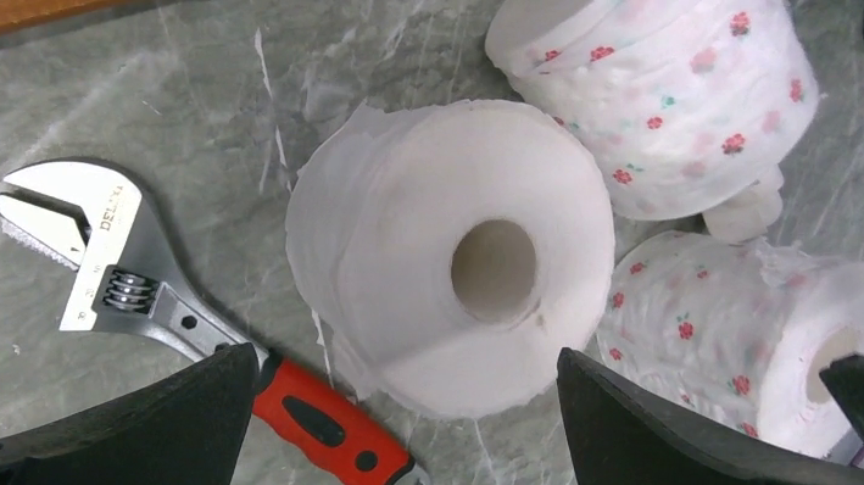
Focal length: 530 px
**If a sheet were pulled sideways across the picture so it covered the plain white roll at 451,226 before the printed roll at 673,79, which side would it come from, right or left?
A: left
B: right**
A

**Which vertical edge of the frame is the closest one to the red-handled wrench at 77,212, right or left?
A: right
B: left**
B

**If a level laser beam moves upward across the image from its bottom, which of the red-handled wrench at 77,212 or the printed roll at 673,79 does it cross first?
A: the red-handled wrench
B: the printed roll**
A

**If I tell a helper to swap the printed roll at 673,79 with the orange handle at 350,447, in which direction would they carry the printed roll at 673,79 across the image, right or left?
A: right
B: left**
B

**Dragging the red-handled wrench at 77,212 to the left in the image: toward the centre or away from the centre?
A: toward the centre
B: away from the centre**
B

